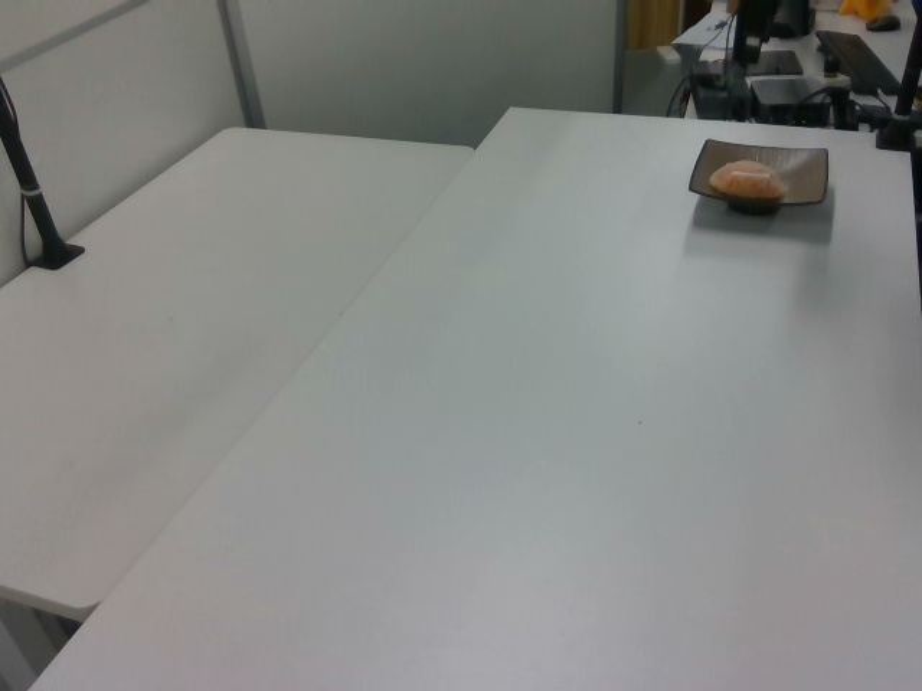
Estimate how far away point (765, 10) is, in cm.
110.8
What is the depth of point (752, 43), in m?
1.150
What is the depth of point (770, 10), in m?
1.106
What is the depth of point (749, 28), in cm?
112.4
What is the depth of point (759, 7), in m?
1.109
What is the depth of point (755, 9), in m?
1.112
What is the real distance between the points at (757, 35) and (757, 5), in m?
0.044
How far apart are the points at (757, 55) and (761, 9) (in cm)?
6.5
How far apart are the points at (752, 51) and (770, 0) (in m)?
0.072
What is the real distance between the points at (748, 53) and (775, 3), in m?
0.068
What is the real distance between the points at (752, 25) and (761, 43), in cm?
3.8
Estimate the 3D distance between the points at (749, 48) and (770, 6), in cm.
6.3
